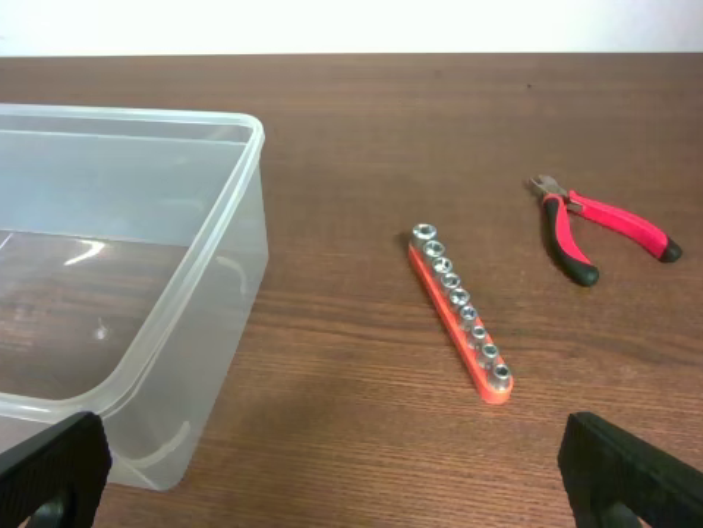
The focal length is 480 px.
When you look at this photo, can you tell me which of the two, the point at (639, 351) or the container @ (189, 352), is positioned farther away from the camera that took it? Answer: The point at (639, 351)
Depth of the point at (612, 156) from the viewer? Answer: 15.8 inches
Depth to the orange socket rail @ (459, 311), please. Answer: 10.6 inches
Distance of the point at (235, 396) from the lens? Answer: 10.0 inches
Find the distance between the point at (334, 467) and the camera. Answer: 8.9 inches
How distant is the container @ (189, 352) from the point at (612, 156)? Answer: 14.6 inches
